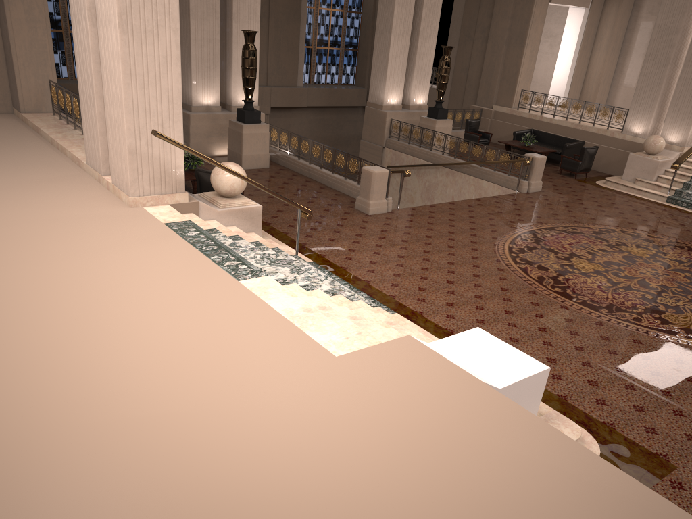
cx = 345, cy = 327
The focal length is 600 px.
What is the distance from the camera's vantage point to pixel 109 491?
123 inches

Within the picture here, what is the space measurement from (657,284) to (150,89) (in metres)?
7.87

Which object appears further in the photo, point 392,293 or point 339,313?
point 392,293

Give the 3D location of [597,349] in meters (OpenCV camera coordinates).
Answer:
(3.04, 0.26, 7.19)

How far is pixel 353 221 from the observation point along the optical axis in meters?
10.7

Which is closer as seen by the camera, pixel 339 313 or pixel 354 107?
pixel 339 313

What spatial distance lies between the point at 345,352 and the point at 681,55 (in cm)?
1544

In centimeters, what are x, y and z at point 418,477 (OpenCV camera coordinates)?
(42, 86, 344)

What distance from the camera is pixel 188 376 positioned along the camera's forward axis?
4.13 metres

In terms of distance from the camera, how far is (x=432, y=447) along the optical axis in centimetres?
370

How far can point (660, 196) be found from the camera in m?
14.5

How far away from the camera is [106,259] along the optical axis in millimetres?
5787

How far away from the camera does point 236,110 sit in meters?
14.3

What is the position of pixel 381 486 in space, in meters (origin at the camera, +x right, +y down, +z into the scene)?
(0.20, 0.89, 3.34)

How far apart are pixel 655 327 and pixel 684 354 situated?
28.5 inches

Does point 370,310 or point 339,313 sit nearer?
point 339,313

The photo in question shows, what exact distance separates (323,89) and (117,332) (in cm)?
2060

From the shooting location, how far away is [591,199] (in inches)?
550

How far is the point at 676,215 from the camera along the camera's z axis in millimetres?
13323

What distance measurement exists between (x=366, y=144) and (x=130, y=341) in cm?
1452

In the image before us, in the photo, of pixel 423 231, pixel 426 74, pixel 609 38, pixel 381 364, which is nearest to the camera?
pixel 381 364

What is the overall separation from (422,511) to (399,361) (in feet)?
5.12

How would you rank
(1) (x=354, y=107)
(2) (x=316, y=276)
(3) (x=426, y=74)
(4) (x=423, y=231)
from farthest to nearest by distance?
(1) (x=354, y=107) > (3) (x=426, y=74) > (4) (x=423, y=231) > (2) (x=316, y=276)
